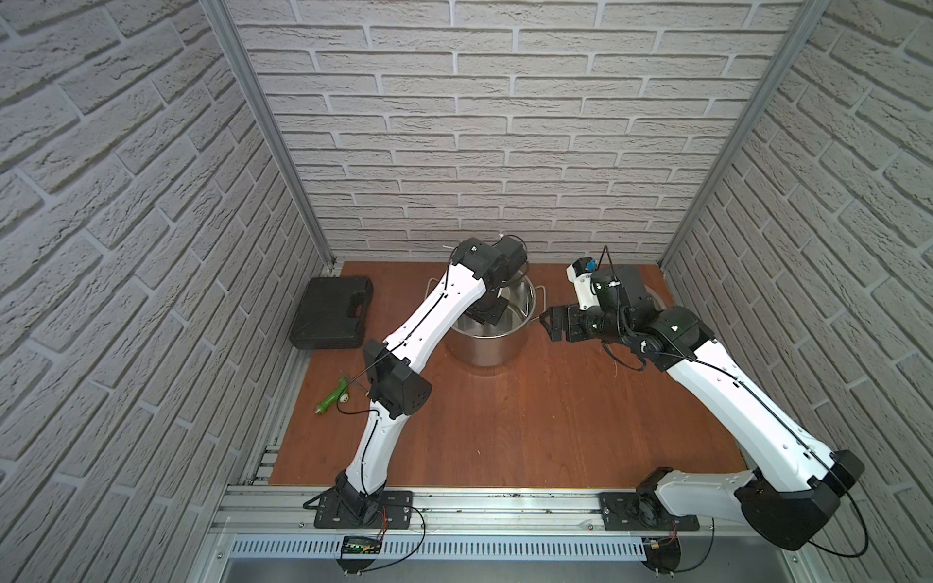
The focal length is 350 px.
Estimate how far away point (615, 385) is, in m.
0.947
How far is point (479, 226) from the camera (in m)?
1.162
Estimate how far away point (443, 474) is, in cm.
80.8
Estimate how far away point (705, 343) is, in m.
0.464
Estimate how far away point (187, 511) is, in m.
0.672
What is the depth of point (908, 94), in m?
0.549
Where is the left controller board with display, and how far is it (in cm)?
(350, 543), 73.5 cm
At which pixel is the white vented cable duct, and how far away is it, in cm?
(239, 548), 71.1 cm
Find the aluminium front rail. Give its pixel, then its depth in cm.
(437, 512), 77.0 cm
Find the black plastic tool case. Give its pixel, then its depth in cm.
(333, 311), 102.0 cm
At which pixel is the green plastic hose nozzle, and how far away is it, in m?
(335, 395), 0.896 m
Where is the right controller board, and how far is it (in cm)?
(663, 553), 71.1 cm
